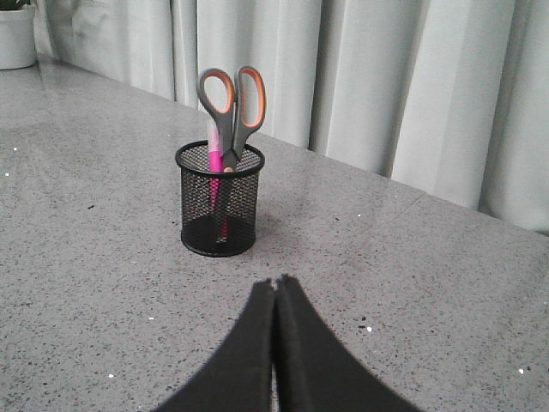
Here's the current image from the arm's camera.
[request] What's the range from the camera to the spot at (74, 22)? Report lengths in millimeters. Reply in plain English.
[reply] The spot at (74, 22) has a depth from the camera of 1012 millimeters.
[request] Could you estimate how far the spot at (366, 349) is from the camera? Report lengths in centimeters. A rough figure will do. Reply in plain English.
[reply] The camera sees the spot at (366, 349) at a depth of 34 centimeters.
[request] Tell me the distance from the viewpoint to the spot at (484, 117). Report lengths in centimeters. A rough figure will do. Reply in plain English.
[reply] Along the camera's viewing axis, the spot at (484, 117) is 55 centimeters out.
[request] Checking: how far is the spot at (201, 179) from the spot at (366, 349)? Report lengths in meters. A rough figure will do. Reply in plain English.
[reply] A straight line from the spot at (201, 179) to the spot at (366, 349) would be 0.21 meters long.
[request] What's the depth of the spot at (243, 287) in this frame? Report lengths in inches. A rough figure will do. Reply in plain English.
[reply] The distance between the lens and the spot at (243, 287) is 15 inches.
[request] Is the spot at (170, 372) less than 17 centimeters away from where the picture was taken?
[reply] no
